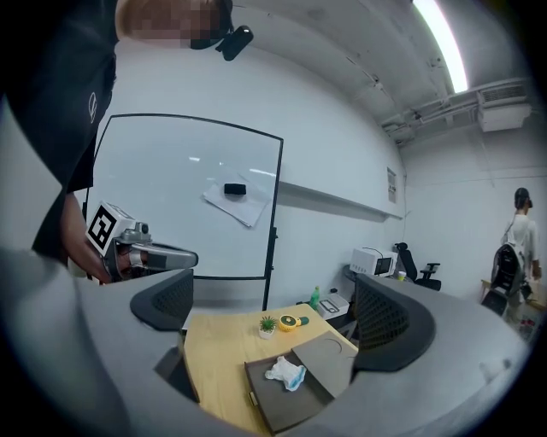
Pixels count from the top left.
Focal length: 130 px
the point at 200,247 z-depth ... 624 mm
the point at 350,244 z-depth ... 1530 mm
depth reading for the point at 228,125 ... 663 mm
